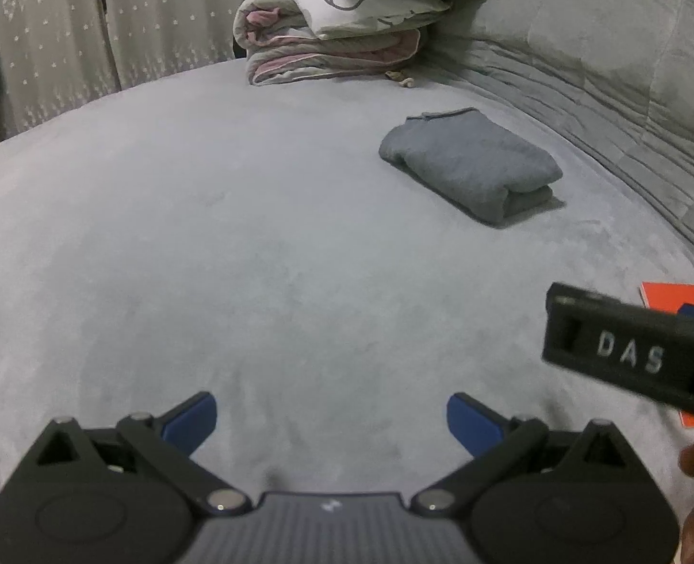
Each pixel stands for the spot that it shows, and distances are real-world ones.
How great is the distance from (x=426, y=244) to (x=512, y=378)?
151mm

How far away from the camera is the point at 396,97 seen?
2.174 feet

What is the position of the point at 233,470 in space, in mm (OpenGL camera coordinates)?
(-65, -108, -177)

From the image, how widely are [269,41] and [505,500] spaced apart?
3.212 feet

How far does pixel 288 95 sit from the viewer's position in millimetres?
691

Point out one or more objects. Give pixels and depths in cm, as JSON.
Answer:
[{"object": "grey-blue garment", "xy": [472, 165], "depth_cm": 37.4}, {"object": "grey bed", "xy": [239, 242], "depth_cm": 32.1}]

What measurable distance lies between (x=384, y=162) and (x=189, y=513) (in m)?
0.45

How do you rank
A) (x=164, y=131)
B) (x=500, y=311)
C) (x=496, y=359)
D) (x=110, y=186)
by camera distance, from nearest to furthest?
(x=496, y=359)
(x=500, y=311)
(x=110, y=186)
(x=164, y=131)

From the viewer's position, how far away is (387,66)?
82.5 cm

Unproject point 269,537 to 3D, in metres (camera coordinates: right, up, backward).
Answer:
(-0.013, -0.042, -0.047)

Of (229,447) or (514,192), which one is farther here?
(514,192)

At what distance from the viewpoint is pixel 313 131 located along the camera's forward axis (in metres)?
0.53

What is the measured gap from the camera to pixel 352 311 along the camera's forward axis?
0.27 meters

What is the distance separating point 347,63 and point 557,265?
0.76 m

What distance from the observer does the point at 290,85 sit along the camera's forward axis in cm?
75.8

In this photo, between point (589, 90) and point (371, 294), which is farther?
point (589, 90)

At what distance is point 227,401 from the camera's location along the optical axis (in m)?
0.21

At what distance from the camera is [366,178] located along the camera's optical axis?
415mm
